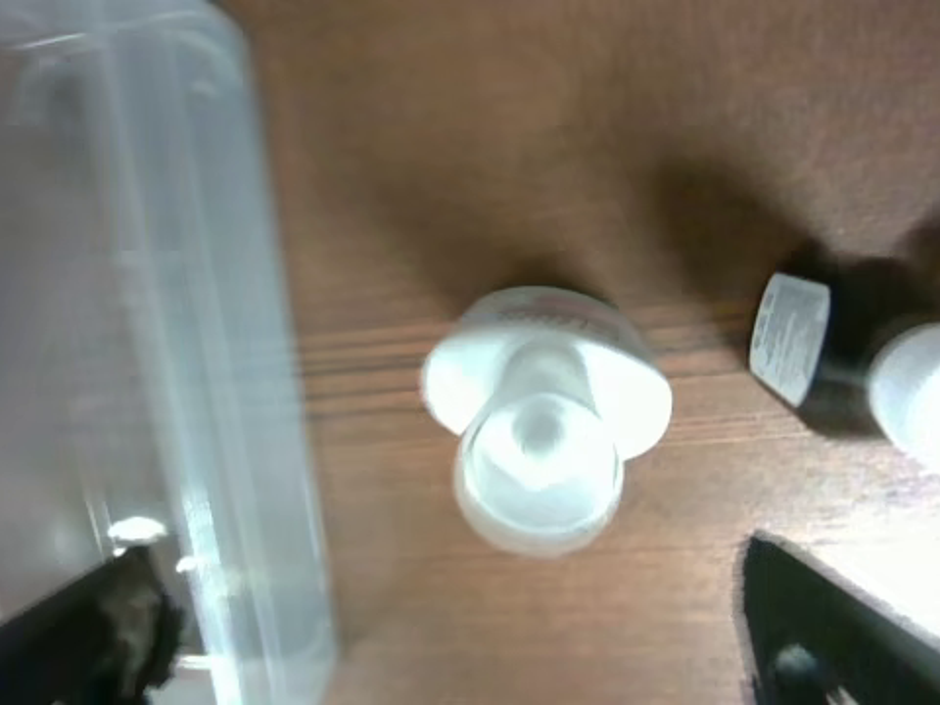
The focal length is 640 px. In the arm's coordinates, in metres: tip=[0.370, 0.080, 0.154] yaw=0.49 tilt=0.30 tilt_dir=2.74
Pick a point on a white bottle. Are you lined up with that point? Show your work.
White bottle: pixel (545, 388)
Spot straight below the gripper: (460, 488)
Error right in the image ≈ 0.016 m
Error up in the image ≈ 0.020 m
Image right, in the arm's axes = (cos(yaw), sin(yaw)) = (cos(0.49), sin(0.49)) = (0.882, 0.471)
Image up, in the arm's axes = (-sin(yaw), cos(yaw)) = (-0.471, 0.882)
Move = error right × image right + error up × image up = 0.016 × (0.882, 0.471) + 0.020 × (-0.471, 0.882) = (0.005, 0.025) m
New position = tip + move = (0.370, 0.080) + (0.005, 0.025) = (0.375, 0.105) m
Distance to move = √(0.005² + 0.025²) = 0.025 m
Lined up (within 0.02 m)? 0.025 ≥ 0.02, so no
